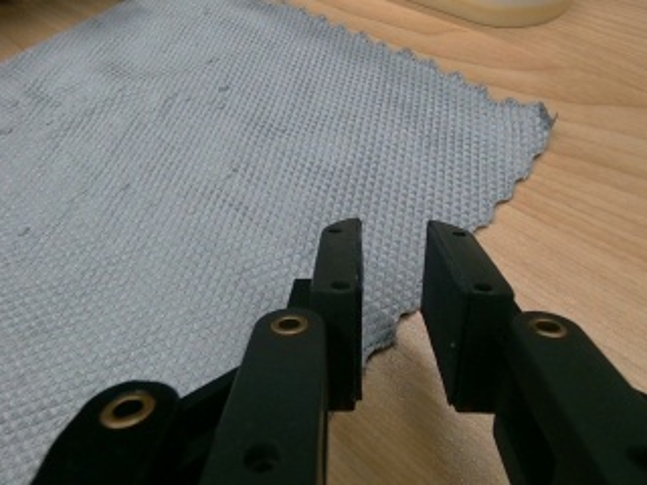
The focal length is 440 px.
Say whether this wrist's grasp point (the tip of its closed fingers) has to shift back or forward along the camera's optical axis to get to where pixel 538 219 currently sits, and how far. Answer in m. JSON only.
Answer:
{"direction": "forward", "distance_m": 0.027}

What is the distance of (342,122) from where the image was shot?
175 mm

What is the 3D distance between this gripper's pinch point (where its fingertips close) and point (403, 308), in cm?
2.4

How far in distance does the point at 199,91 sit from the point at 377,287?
0.415 ft

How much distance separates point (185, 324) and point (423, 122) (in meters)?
0.113

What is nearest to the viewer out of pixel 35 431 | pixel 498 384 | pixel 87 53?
pixel 498 384

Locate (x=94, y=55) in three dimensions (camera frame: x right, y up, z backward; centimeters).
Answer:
(-11.3, 9.3, -22.6)

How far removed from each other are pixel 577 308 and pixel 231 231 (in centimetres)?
11.1

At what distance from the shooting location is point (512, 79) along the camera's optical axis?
0.589 feet

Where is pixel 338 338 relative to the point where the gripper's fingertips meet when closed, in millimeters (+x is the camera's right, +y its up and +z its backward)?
(-15, -10, 35)

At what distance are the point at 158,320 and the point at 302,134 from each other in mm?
87

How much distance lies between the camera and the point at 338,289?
0.250ft

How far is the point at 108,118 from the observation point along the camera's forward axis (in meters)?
0.196

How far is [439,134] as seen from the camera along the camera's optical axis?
165 mm

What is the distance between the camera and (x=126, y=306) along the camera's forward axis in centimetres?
14.3

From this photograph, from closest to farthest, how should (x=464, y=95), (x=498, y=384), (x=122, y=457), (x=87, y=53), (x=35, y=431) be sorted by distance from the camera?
(x=122, y=457) < (x=498, y=384) < (x=35, y=431) < (x=464, y=95) < (x=87, y=53)

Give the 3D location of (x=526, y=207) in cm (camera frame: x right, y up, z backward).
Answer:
(6.8, 1.2, -14.2)

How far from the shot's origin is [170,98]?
19.9 cm

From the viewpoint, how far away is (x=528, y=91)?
0.175 m

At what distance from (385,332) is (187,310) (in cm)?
6.1

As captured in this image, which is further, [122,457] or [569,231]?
[569,231]

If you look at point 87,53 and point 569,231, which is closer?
point 569,231

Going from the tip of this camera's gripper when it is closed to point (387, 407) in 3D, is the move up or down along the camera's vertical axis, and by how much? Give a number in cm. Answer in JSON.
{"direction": "down", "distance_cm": 3.8}

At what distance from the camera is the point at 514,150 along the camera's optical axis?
155 millimetres

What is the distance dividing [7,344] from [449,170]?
15.2 centimetres

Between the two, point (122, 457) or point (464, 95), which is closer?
point (122, 457)

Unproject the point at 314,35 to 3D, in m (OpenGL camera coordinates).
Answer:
(-0.004, 0.101, -0.215)
